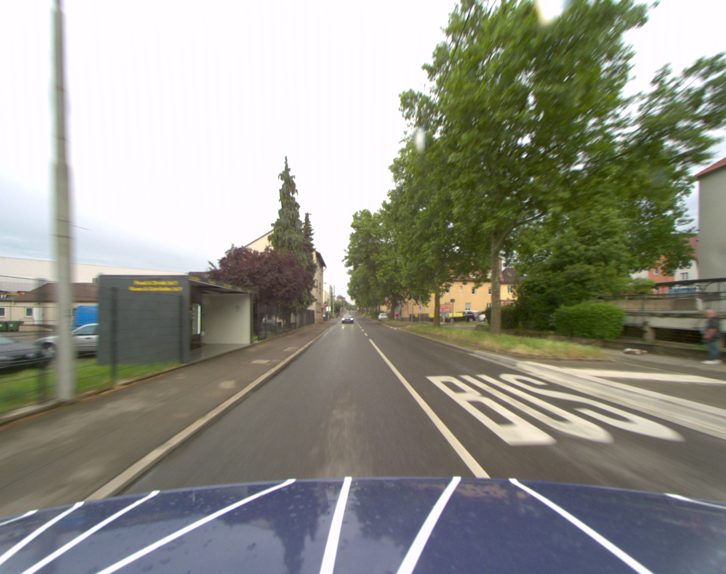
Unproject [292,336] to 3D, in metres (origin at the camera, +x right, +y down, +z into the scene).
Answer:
(-4.87, 3.36, 21.49)

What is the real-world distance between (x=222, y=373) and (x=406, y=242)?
17.8 m

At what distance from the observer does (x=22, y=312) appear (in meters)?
41.1

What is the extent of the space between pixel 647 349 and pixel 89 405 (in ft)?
56.9

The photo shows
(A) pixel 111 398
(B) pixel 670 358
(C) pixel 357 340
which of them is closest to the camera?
(A) pixel 111 398

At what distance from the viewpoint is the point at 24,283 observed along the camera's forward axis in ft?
200

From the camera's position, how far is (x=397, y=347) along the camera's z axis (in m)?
14.9

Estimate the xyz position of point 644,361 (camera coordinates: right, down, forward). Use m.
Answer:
(9.59, 2.58, 11.28)

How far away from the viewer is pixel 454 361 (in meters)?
10.6

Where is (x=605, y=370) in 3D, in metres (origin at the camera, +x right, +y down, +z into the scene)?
(6.31, 2.21, 8.57)

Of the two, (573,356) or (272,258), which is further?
(272,258)

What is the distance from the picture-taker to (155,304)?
852 centimetres

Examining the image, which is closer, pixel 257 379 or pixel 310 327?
pixel 257 379

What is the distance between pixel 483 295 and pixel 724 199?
36.1 m

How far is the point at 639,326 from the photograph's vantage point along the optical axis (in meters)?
14.8

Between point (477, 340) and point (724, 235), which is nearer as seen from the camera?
point (477, 340)

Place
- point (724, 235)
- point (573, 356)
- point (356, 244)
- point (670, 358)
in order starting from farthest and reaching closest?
1. point (356, 244)
2. point (724, 235)
3. point (670, 358)
4. point (573, 356)

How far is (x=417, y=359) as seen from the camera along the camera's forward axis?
37.1 ft

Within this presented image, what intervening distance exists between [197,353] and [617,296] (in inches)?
876

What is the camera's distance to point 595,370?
857 centimetres

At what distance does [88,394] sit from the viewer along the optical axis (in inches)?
209

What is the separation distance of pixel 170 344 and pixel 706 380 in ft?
43.6

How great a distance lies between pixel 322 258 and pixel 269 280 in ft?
90.8
